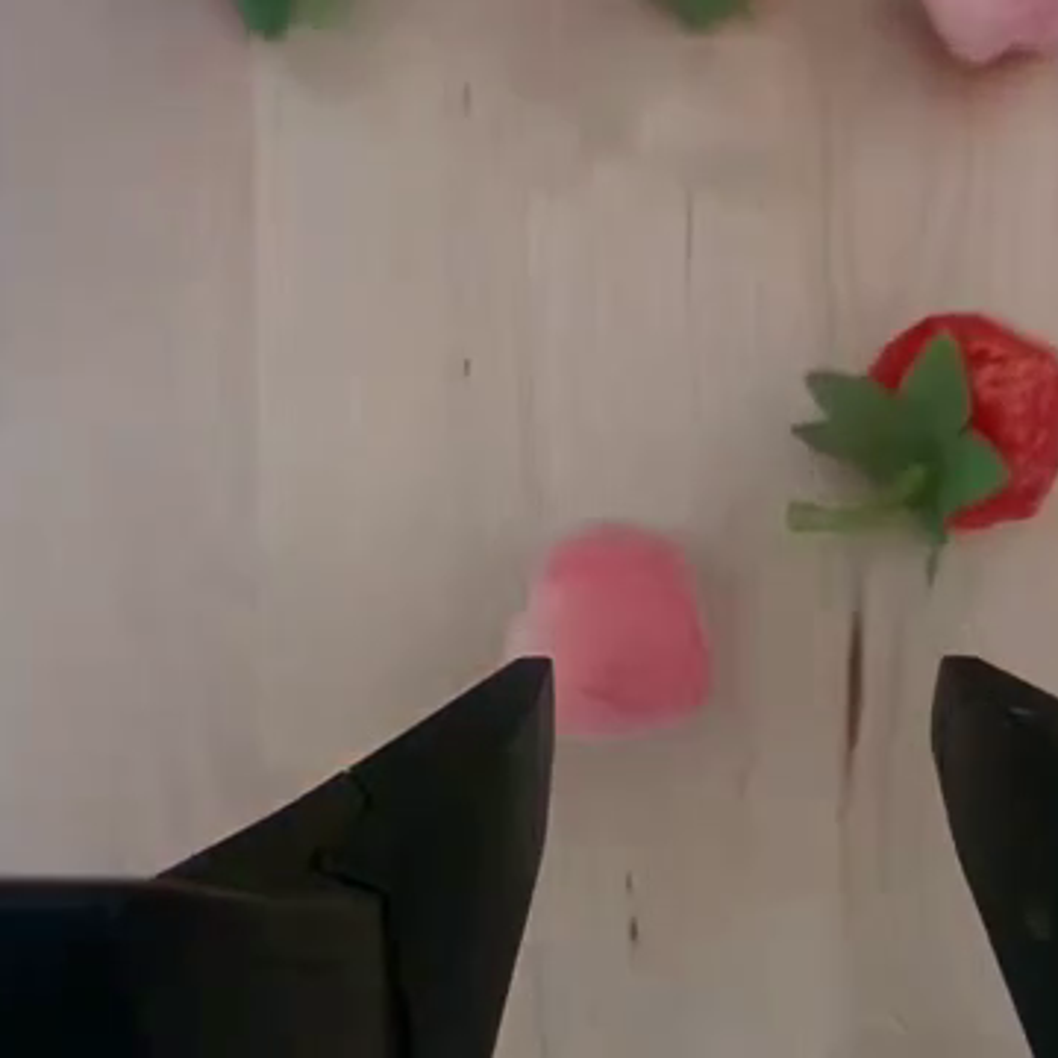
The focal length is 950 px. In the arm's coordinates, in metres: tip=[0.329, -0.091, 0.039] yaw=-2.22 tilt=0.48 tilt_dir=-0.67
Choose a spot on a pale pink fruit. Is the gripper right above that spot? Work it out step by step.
Pale pink fruit: pixel (609, 618)
Going straight down, the gripper lands at: (708, 698)
Error right in the image ≈ -0.013 m
Error up in the image ≈ 0.011 m
Image right, in the arm's axes = (cos(yaw), sin(yaw)) = (cos(-2.22), sin(-2.22)) = (-0.605, -0.797)
Image up, in the arm's axes = (-sin(yaw), cos(yaw)) = (0.797, -0.605)
Move = error right × image right + error up × image up = -0.013 × (-0.605, -0.797) + 0.011 × (0.797, -0.605) = (0.017, 0.004) m
New position = tip + move = (0.329, -0.091) + (0.017, 0.004) = (0.346, -0.087) m
Distance to move = √(0.017² + 0.004²) = 0.017 m
Lined up (within 0.02 m)? 0.017 < 0.02, so yes
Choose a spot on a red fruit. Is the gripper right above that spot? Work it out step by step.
Red fruit: pixel (1015, 365)
Going straight down, the gripper lands at: (708, 698)
Error right in the image ≈ 0.042 m
Error up in the image ≈ 0.044 m
Image right, in the arm's axes = (cos(yaw), sin(yaw)) = (cos(-2.22), sin(-2.22)) = (-0.605, -0.797)
Image up, in the arm's axes = (-sin(yaw), cos(yaw)) = (0.797, -0.605)
Move = error right × image right + error up × image up = 0.042 × (-0.605, -0.797) + 0.044 × (0.797, -0.605) = (0.010, -0.060) m
New position = tip + move = (0.329, -0.091) + (0.010, -0.060) = (0.339, -0.151) m
Distance to move = √(0.010² + (-0.060)²) = 0.061 m
Lined up (within 0.02 m)? 0.061 ≥ 0.02, so no
